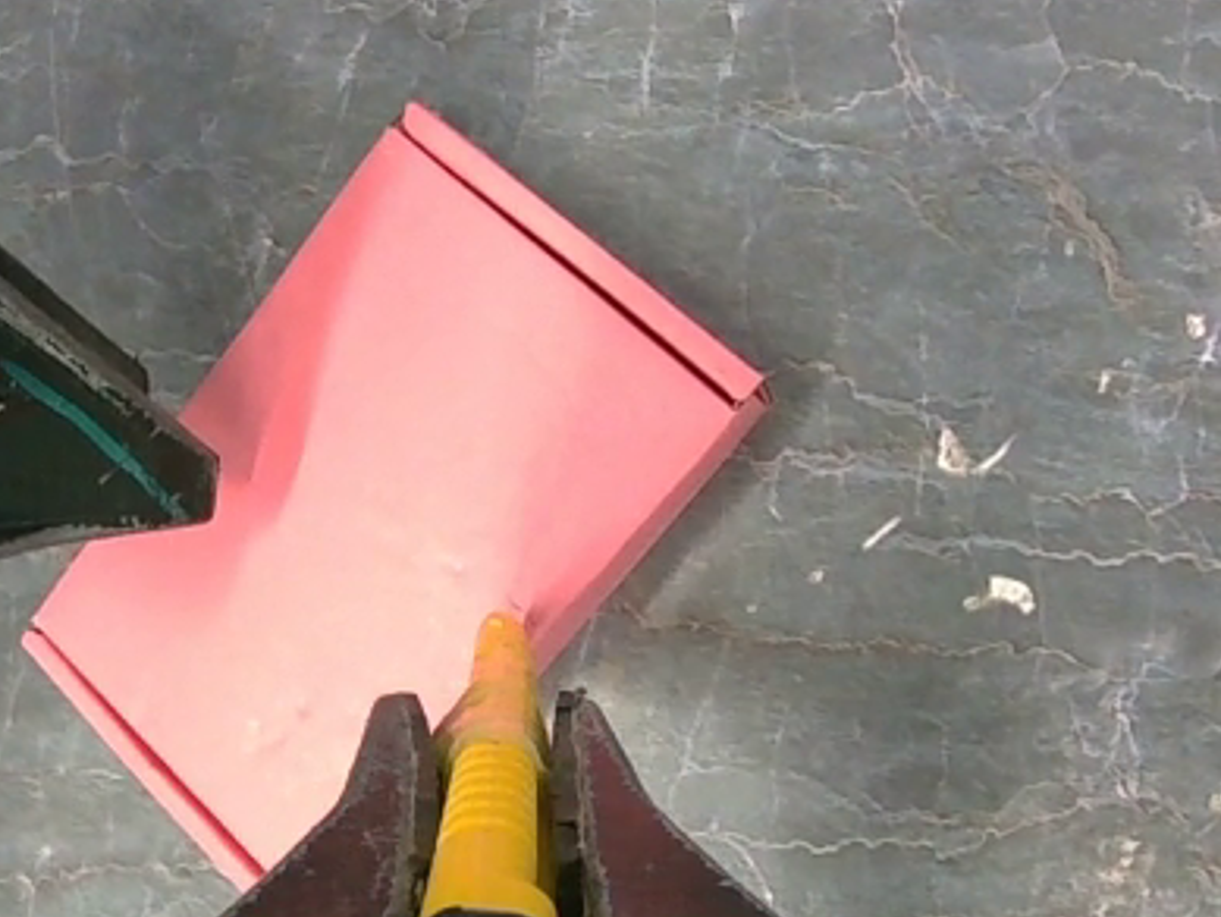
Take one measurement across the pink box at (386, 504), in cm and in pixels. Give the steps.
True span ≈ 12.7 cm
Endpoints: (154, 794), (595, 246)
Apparent span = √((595 - 154)² + (794 - 246)²) = 703 px
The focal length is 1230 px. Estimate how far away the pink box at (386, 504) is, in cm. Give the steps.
Depth = focal length · true span / apparent span = 1230 · 12.7 / 703 = 22.2 cm
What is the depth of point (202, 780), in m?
0.224
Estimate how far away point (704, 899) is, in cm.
8.8
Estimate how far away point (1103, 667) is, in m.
0.200
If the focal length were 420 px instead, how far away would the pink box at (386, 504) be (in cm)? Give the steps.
Depth = focal length · true span / apparent span = 420 · 12.7 / 703 = 7.6 cm
